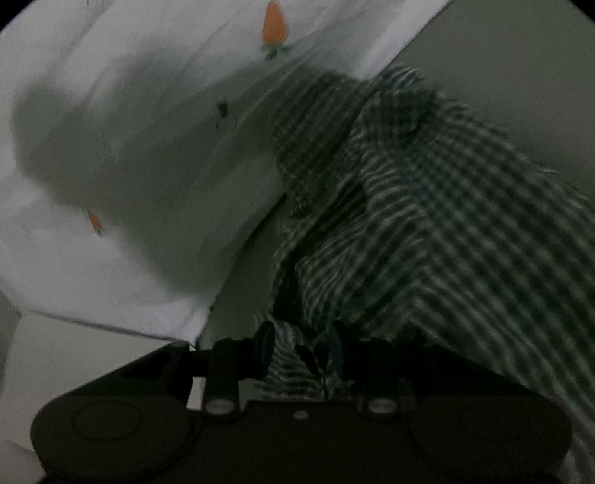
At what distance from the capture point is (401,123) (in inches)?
7.95

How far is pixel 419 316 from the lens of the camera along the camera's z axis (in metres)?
0.119

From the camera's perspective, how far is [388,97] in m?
0.193

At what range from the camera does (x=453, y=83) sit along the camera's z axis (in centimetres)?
18.0

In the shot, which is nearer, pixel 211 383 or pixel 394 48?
pixel 211 383

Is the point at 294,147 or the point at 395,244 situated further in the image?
the point at 294,147

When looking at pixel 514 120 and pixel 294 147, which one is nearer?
pixel 514 120

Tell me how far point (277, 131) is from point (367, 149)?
0.455 feet

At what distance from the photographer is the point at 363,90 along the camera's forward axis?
0.831ft

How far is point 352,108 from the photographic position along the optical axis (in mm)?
263

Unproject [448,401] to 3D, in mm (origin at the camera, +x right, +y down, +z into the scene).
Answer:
(34, 34, 52)

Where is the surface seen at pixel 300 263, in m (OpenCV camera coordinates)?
(-0.002, 0.006, 0.237)

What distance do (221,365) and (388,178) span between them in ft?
0.515

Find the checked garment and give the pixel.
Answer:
[428, 209]

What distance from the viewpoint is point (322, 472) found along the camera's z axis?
0.121 ft

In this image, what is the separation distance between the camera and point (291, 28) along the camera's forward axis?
20.1 centimetres

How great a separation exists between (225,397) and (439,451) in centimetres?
4.9
